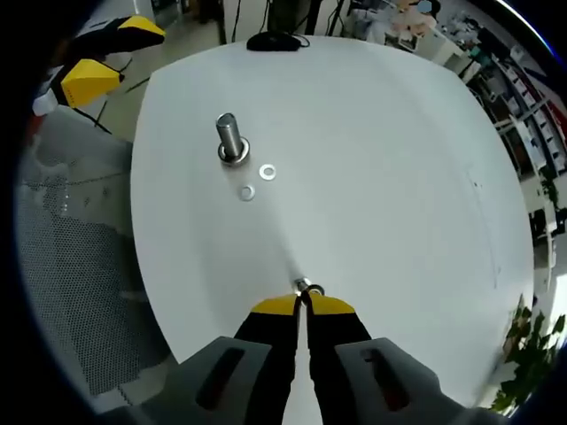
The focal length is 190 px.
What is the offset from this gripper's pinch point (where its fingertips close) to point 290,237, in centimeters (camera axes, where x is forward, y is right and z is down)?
(6.1, -2.0, -2.9)

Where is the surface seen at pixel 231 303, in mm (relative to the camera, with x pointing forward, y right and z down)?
(164, -68, 93)

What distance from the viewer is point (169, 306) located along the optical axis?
0.495 ft

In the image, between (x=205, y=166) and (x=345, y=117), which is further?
(x=345, y=117)

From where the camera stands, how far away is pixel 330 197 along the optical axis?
205 mm

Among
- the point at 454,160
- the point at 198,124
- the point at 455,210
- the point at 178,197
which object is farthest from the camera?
the point at 454,160

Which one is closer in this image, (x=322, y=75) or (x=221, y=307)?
(x=221, y=307)

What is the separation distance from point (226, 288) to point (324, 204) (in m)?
0.137

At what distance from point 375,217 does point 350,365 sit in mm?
184

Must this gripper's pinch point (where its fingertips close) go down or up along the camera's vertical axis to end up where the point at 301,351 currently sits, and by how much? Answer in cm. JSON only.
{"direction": "down", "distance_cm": 9.3}

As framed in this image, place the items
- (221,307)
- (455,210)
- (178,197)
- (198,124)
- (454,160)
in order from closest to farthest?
(221,307) → (178,197) → (198,124) → (455,210) → (454,160)

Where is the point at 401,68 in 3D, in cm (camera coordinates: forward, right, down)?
(33.2, 27.4, -38.0)

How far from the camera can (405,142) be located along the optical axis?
247mm

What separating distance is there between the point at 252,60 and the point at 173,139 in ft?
0.696

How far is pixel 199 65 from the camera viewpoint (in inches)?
9.73

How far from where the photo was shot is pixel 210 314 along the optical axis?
15.7cm

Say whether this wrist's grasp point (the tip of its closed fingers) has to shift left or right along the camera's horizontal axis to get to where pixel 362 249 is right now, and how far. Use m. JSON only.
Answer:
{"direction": "right", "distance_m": 0.059}

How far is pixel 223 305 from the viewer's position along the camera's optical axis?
0.532 ft

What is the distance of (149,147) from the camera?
19.4 cm

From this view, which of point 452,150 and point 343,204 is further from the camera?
point 452,150

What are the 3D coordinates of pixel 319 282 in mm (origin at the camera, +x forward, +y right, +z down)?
(180, 21, 73)

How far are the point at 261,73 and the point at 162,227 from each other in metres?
0.277

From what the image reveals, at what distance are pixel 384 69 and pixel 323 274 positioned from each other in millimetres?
449

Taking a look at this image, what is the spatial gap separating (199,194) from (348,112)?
231 millimetres

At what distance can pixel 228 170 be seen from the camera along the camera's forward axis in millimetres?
199

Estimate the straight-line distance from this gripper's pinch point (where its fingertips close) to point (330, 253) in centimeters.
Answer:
6.6

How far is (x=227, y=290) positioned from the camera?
167 mm
